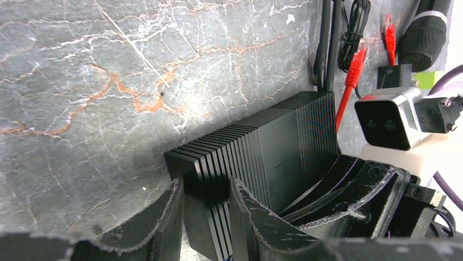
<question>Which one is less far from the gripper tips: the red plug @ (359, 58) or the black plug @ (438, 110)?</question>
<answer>black plug</answer>
